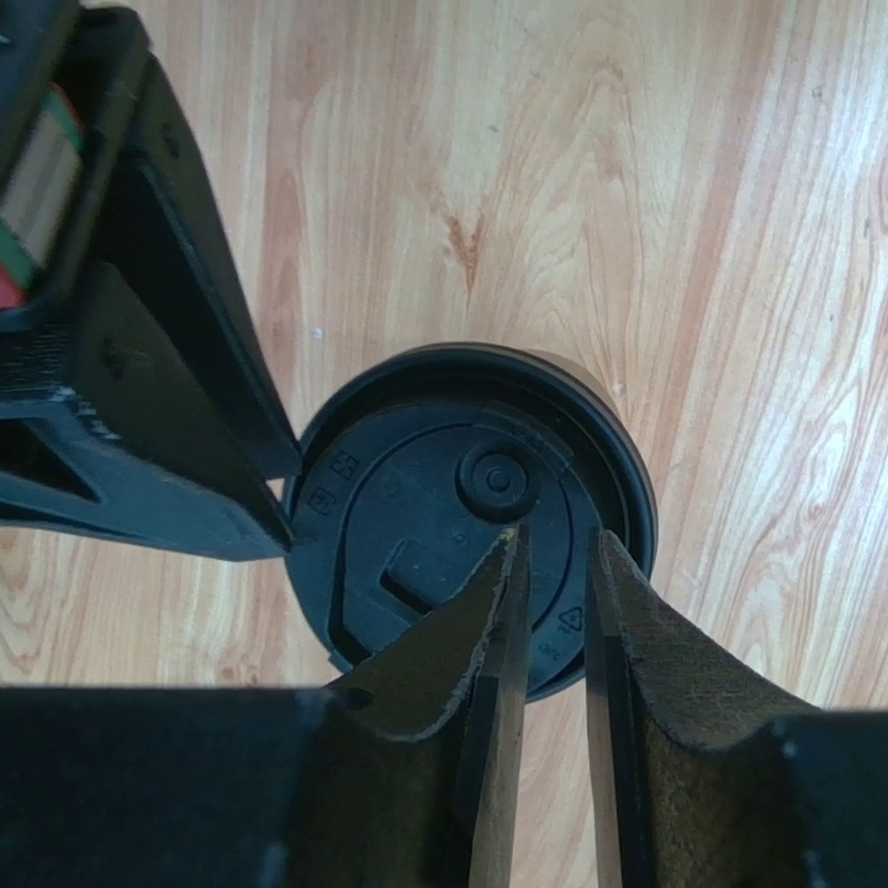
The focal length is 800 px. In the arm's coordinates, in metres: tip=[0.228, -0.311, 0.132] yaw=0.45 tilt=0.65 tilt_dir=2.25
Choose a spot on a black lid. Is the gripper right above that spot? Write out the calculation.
Black lid: at (466, 442)
Spot straight below the gripper: (580, 511)
Error right in the image ≈ -0.025 m
Error up in the image ≈ 0.014 m
Image right, in the arm's axes = (cos(yaw), sin(yaw)) = (cos(0.45), sin(0.45)) = (0.900, 0.435)
Image up, in the arm's axes = (-sin(yaw), cos(yaw)) = (-0.435, 0.900)
Move = error right × image right + error up × image up = -0.025 × (0.900, 0.435) + 0.014 × (-0.435, 0.900) = (-0.029, 0.002) m
New position = tip + move = (0.228, -0.311) + (-0.029, 0.002) = (0.199, -0.309) m
Distance to move = √((-0.029)² + 0.002²) = 0.029 m
Lined up (within 0.02 m)? 0.029 ≥ 0.02, so no
